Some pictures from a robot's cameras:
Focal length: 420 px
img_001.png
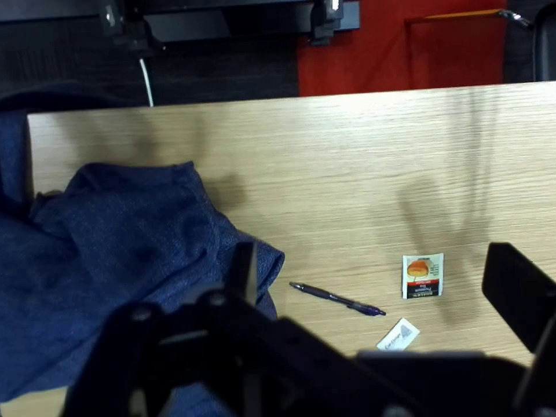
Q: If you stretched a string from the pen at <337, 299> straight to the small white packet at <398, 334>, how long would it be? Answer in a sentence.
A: Measured point to point, the pen at <337, 299> and the small white packet at <398, 334> are 10.9 centimeters apart.
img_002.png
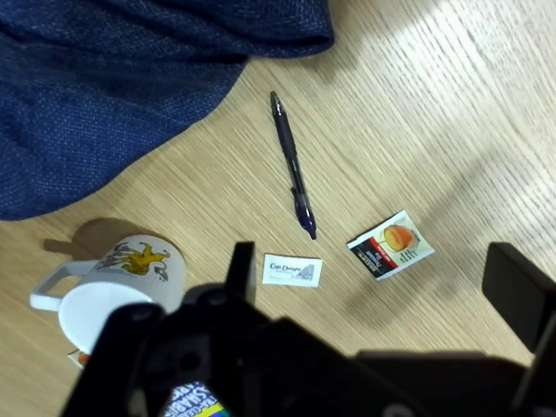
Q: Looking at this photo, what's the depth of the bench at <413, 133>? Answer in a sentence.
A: The bench at <413, 133> is at a depth of 34.8 centimeters.
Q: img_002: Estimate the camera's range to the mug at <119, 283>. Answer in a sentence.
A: The mug at <119, 283> has a depth from the camera of 33.8 centimeters.
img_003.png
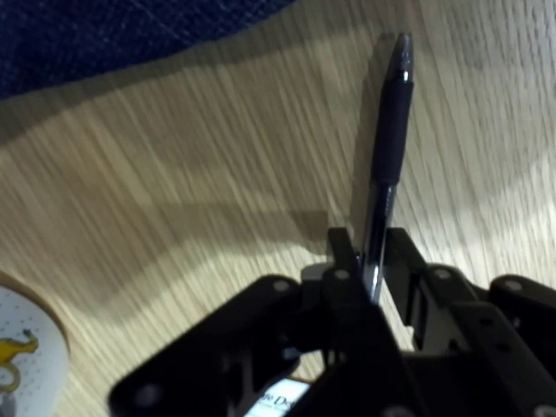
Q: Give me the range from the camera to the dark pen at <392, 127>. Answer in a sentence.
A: The camera depth at the dark pen at <392, 127> is 15.3 centimeters.
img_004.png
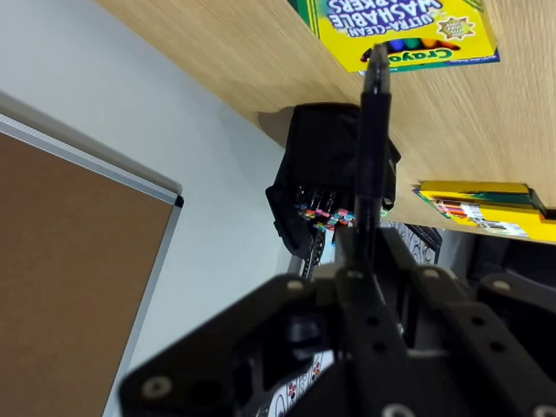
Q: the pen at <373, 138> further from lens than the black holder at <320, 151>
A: No.
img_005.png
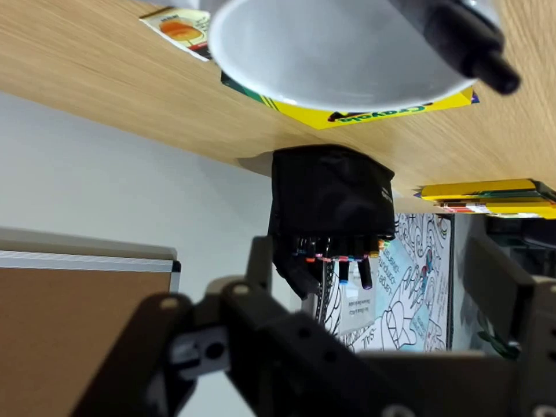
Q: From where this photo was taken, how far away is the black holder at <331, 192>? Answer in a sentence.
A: The image puts the black holder at <331, 192> at a depth of 56.6 centimeters.
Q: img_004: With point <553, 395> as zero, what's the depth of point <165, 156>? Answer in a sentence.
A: Point <165, 156> is farther from the camera than point <553, 395> by 61.3 centimeters.
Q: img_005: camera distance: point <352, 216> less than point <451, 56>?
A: No.
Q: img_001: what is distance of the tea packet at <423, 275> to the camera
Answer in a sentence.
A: Seen from the camera, the tea packet at <423, 275> lies at a depth of 58.6 centimeters.
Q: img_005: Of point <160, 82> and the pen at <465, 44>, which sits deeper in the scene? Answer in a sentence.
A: Comparing how far point <160, 82> and the pen at <465, 44> are from the camera, the farther is point <160, 82>.
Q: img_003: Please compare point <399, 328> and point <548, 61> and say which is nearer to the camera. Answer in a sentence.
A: Depth-wise, of point <399, 328> and point <548, 61>, the nearer is point <548, 61>.
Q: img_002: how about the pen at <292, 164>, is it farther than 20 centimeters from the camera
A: Yes.
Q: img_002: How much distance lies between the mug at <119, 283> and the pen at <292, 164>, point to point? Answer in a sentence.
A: The 3D distance between the mug at <119, 283> and the pen at <292, 164> comes to 16.9 centimeters.
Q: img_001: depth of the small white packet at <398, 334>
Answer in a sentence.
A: The small white packet at <398, 334> lies at roughly 60.6 centimeters from the camera.
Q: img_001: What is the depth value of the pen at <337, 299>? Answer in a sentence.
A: The camera sees the pen at <337, 299> at a depth of 58.2 centimeters.
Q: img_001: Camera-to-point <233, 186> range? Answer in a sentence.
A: Relative to the camera, point <233, 186> sits at a depth of 53.9 centimeters.
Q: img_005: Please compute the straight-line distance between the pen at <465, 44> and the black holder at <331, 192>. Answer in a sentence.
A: The Euclidean distance from the pen at <465, 44> to the black holder at <331, 192> measures 45.6 centimeters.
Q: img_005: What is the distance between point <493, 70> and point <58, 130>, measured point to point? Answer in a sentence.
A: The actual distance between point <493, 70> and point <58, 130> is close to 55.3 centimeters.
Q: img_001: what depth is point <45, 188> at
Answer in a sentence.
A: Along the camera's viewing axis, point <45, 188> is 52.5 centimeters out.
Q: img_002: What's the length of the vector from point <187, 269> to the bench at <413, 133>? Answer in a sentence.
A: The estimated distance from the bench at <413, 133> to point <187, 269> is 25.5 centimeters.
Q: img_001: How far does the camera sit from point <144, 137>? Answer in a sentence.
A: Relative to the camera, point <144, 137> sits at a depth of 51.7 centimeters.
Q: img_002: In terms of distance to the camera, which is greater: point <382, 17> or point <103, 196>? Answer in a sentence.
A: Comparing point <382, 17> with point <103, 196>, the object at greater depth is point <103, 196>.
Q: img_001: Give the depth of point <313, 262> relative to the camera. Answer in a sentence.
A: From the lens, point <313, 262> is about 57.1 centimeters away.
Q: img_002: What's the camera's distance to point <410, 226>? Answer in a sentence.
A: The image puts point <410, 226> at a depth of 38.8 centimeters.
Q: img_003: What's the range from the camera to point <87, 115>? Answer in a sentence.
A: The camera's distance to point <87, 115> comes out to 15.7 centimeters.
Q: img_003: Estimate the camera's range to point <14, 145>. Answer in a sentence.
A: The distance from the camera to point <14, 145> is 16.1 centimeters.
